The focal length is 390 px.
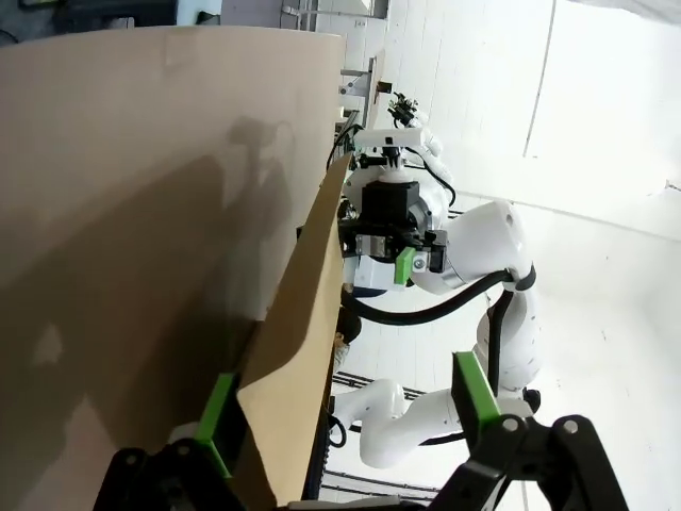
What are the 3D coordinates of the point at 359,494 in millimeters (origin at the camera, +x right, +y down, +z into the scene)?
(131, 1662, 2411)

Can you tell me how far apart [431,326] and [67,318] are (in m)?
4.115

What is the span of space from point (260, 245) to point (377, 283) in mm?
2215

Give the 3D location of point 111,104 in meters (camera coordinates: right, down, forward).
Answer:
(-0.086, -0.058, 0.118)

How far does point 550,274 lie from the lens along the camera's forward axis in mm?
4462

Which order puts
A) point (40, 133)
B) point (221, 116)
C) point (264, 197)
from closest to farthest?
point (40, 133) < point (221, 116) < point (264, 197)

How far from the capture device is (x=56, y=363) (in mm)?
108

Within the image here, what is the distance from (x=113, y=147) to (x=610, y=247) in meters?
5.313

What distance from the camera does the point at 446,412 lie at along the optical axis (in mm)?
850

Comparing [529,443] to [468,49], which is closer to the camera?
[529,443]

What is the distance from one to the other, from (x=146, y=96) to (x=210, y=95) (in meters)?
0.065

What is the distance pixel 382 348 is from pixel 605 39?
13.069ft

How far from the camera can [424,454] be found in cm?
267.2

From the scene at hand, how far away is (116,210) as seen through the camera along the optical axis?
0.137 meters

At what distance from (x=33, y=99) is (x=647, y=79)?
479.6 centimetres

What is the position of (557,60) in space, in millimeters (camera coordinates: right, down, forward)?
(2169, -2022, 3066)

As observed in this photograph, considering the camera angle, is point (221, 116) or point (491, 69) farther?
point (491, 69)

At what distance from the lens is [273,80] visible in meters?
0.304

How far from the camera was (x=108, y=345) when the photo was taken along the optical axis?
0.142m

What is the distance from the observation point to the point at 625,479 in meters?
2.437

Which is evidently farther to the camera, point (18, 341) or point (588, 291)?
point (588, 291)

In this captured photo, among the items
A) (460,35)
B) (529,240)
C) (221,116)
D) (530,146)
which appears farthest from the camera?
(529,240)

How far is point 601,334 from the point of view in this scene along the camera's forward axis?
13.371ft
